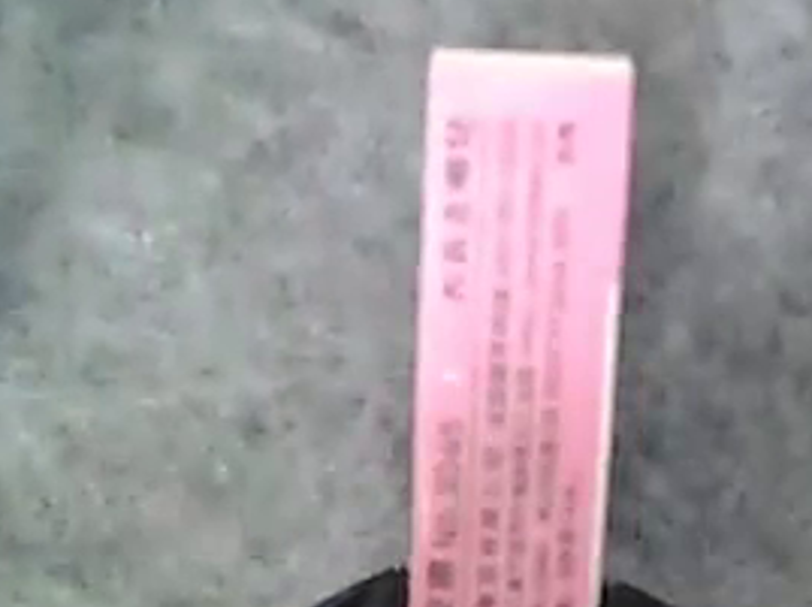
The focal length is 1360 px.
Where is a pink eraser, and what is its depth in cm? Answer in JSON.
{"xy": [520, 351], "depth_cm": 11.1}
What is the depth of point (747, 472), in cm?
12.3
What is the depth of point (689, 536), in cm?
12.4
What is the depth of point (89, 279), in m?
0.121
